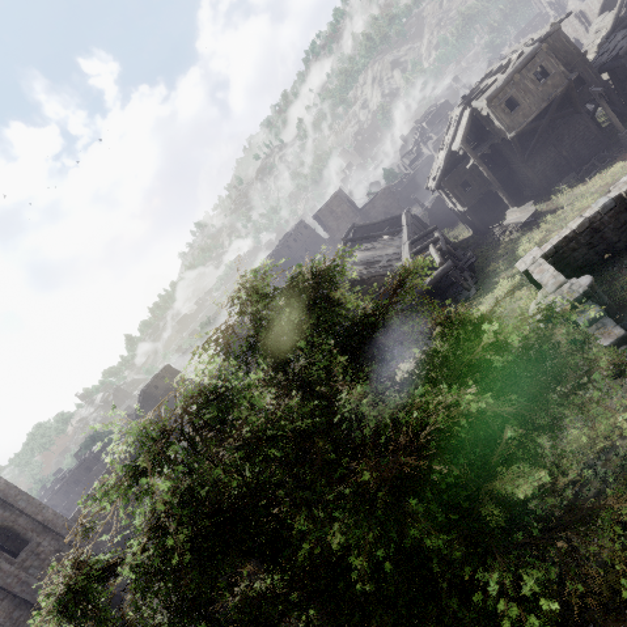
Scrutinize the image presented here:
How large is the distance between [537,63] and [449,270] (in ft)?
49.1

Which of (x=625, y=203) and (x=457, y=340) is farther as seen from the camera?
(x=625, y=203)

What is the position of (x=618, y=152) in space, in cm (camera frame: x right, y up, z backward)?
(2074, 1083, -2808)

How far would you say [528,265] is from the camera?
1921cm

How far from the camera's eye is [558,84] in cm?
2794

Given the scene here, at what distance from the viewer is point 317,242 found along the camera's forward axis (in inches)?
3112

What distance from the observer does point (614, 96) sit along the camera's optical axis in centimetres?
2974

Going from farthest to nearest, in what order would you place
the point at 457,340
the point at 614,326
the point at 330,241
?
the point at 330,241 > the point at 614,326 > the point at 457,340

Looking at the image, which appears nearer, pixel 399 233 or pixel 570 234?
pixel 570 234

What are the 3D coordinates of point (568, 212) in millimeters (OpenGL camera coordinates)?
(16362, 6364, -26386)

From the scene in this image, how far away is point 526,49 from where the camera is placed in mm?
29062

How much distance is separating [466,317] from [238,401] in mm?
4967

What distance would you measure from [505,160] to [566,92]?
5725 millimetres

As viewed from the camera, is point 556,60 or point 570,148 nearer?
point 556,60

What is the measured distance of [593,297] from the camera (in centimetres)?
1459

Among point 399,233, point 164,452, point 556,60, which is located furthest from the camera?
point 399,233

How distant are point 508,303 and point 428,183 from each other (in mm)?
20650

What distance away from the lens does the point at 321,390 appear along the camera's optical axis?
5576 millimetres

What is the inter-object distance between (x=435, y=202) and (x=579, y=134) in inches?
717

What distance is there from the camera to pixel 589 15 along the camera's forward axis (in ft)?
155

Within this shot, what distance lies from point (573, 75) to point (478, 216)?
12.6 metres

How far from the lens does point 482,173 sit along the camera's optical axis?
113ft

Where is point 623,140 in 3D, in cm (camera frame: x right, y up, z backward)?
(2013, 1110, -2683)
